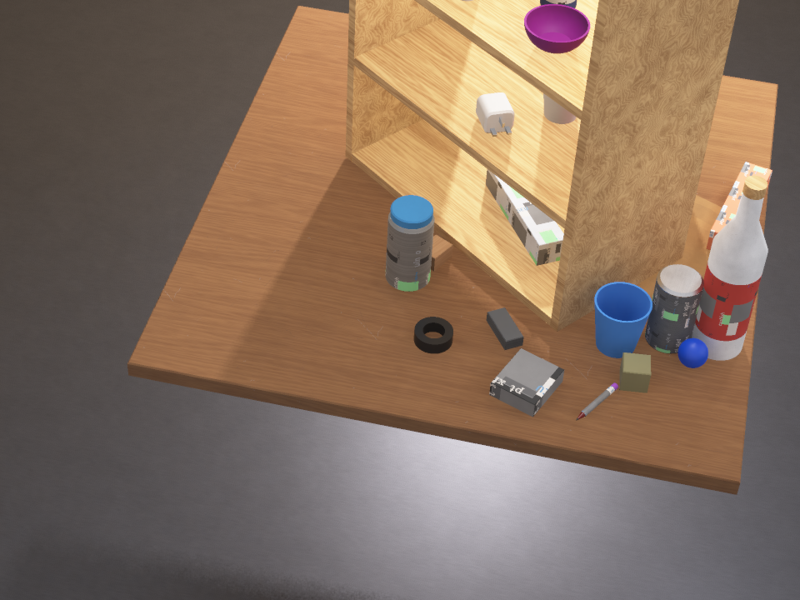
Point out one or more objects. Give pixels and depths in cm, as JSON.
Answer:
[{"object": "can", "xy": [673, 307], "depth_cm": 229.1}, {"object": "box", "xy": [527, 382], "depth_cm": 227.1}]

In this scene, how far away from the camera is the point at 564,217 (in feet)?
7.377

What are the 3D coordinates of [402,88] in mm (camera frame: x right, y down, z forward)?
(4, -314, 2442)

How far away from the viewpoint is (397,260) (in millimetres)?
2383

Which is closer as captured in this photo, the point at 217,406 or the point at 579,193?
the point at 579,193

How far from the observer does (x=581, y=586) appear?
287.1 centimetres

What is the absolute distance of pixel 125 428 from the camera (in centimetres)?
308.6

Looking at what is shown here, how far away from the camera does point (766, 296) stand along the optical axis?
3.419m

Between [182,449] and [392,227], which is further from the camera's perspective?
[182,449]

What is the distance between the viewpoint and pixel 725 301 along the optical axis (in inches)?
89.52

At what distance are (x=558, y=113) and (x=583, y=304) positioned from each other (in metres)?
0.279

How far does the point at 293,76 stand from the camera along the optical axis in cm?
279.5

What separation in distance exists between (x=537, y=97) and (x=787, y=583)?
103.8cm

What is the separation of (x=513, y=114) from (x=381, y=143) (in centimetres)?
34.8

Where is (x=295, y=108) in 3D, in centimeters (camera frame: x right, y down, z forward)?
(-17.4, -31.8, 273.1)

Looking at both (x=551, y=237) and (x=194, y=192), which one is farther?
(x=194, y=192)

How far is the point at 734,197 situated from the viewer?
255.0 centimetres

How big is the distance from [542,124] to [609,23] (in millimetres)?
396
